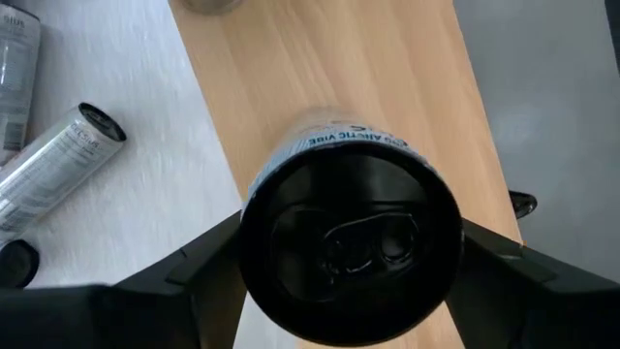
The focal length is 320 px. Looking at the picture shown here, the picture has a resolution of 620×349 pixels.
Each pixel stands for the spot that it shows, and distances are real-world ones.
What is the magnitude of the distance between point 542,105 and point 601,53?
1.084 ft

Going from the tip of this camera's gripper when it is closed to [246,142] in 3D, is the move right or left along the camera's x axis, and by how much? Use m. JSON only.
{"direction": "left", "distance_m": 0.055}

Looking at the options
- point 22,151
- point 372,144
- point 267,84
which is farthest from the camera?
point 22,151

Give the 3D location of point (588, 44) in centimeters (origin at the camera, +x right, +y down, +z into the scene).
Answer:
(116.5, -53.5, 129.3)

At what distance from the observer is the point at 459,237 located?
3.14 inches

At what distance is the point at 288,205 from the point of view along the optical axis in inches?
3.11

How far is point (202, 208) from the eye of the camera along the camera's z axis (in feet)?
1.224

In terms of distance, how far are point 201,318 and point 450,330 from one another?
0.240m

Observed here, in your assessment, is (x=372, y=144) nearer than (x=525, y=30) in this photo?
Yes

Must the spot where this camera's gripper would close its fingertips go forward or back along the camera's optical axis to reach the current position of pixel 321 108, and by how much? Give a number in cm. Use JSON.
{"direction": "forward", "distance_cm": 12.0}

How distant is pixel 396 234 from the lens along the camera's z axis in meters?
0.081

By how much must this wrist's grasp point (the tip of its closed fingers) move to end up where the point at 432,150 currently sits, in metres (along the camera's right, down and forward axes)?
(0.083, -0.035, 0.127)

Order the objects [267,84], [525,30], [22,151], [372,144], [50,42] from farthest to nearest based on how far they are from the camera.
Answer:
[525,30] → [50,42] → [22,151] → [267,84] → [372,144]

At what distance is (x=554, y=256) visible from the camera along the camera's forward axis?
4.385 ft

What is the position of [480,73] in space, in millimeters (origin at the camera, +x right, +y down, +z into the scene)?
(694, -403, 1259)

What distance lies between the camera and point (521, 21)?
4.140ft

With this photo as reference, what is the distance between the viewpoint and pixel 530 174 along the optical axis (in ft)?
4.283

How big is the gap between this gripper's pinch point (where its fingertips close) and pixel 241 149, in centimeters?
13.5

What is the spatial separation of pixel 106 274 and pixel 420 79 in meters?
0.398

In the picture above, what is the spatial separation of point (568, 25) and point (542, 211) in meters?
0.776

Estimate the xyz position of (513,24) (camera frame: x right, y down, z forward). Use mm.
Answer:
(835, -601, 1259)

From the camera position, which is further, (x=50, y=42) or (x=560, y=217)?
(x=560, y=217)

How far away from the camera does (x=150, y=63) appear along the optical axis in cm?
35.8

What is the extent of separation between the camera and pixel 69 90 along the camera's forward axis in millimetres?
352

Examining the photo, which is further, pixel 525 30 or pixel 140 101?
pixel 525 30

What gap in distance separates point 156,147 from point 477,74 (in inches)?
50.91

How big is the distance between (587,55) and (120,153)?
5.683 feet
